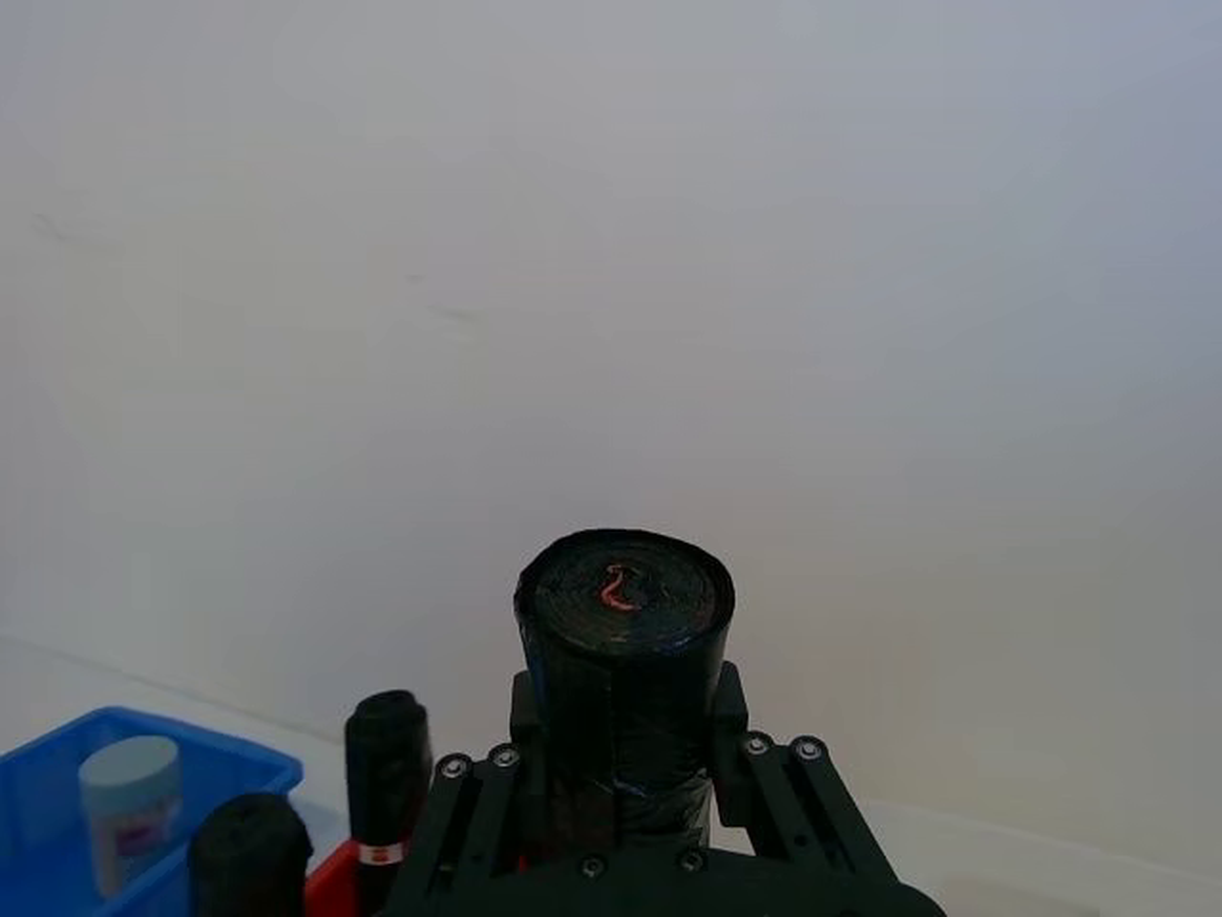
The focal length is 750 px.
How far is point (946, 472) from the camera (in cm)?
40.2
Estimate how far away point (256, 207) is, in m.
0.542
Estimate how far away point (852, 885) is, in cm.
11.0
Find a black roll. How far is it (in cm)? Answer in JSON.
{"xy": [625, 610], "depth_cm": 14.1}
